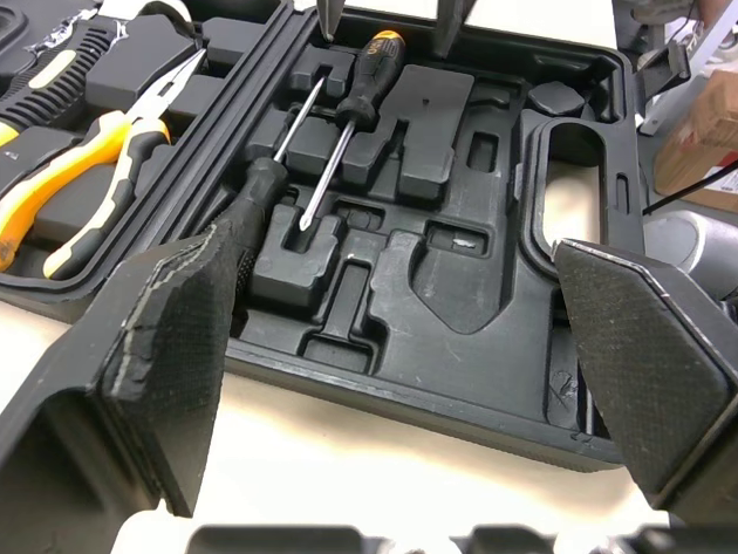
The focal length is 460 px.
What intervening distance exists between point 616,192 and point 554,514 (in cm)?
13.0

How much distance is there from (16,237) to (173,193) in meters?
0.06

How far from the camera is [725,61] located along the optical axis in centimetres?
116.3

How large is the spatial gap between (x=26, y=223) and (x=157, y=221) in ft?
0.18

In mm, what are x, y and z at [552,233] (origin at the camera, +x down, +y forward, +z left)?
(-21, 219, -87)

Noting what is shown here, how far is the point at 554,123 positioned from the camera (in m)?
0.22

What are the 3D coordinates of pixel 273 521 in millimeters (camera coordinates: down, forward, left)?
(84, 157, 33)

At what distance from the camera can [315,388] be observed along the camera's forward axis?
15.7 cm

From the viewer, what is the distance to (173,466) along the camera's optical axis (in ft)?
0.21

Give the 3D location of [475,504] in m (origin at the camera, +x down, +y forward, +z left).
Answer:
(0.080, 0.160, -0.037)

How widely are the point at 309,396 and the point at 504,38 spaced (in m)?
0.22

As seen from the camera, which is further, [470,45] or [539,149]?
[470,45]

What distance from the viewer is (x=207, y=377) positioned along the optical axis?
0.253 feet

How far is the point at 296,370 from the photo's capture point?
15.3 cm

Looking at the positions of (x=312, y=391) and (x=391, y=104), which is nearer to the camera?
(x=312, y=391)

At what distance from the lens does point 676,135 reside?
45.51 inches

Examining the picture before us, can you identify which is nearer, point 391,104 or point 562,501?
point 562,501

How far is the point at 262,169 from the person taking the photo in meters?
0.20

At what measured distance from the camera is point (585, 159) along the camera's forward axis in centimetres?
23.1

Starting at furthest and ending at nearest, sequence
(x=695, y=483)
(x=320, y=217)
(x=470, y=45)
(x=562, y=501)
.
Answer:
(x=470, y=45), (x=320, y=217), (x=562, y=501), (x=695, y=483)

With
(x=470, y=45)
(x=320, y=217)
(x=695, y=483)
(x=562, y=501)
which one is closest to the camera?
(x=695, y=483)

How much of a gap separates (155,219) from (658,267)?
0.17m

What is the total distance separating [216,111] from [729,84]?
49.26 inches
